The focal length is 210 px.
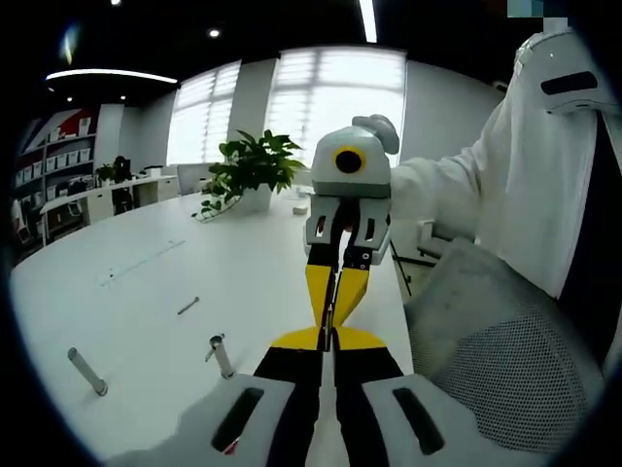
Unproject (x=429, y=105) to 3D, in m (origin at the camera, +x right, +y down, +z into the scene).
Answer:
(1.312, -1.620, 1.910)

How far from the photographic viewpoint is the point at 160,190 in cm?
241.7

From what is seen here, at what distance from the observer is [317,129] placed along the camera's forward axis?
92.58 inches

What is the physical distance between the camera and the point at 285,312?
0.30 meters

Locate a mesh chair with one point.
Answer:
[505,361]

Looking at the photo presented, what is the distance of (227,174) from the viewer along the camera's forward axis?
76.6 cm

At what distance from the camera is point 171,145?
3.11 metres

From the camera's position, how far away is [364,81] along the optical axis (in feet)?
6.60

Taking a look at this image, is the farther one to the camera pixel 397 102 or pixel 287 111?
pixel 287 111

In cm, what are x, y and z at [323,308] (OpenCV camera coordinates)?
(0.0, 5.2, 13.9)

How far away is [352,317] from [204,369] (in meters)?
0.23

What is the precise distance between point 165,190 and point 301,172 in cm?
226.1

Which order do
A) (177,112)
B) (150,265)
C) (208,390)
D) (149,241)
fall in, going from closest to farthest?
(208,390) → (150,265) → (149,241) → (177,112)

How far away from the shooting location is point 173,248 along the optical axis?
0.43 metres

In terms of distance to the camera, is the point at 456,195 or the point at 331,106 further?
the point at 331,106

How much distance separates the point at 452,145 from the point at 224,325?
2744mm

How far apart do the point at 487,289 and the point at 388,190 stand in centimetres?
20.1

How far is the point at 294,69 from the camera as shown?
7.049 feet
